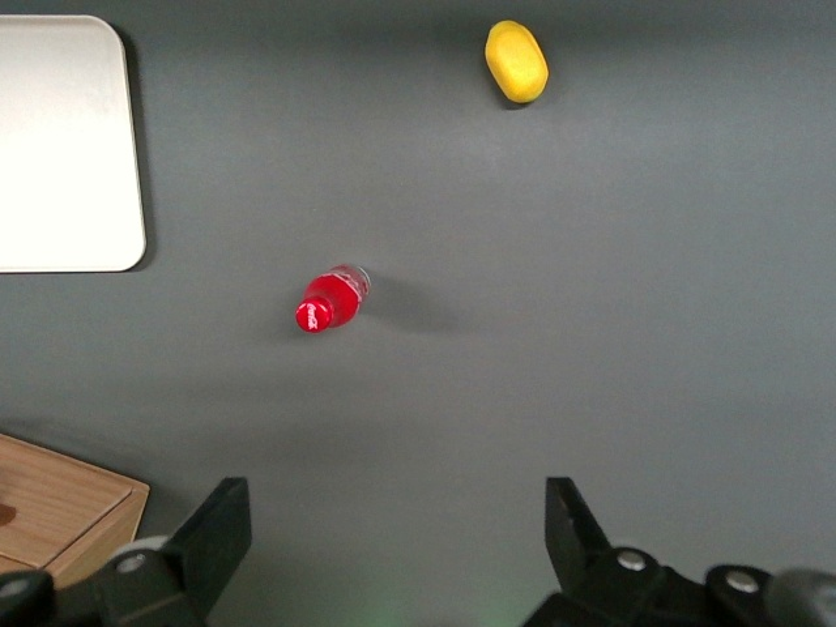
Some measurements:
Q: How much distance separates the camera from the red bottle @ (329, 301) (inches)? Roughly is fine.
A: 17
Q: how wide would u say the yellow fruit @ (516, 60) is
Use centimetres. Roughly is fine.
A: 6
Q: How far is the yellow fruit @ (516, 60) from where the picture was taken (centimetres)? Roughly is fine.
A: 51
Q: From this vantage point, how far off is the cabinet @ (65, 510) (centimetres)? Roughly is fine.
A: 54
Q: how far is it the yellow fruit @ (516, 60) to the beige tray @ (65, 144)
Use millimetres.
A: 500
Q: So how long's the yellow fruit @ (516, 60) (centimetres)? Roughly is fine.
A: 8
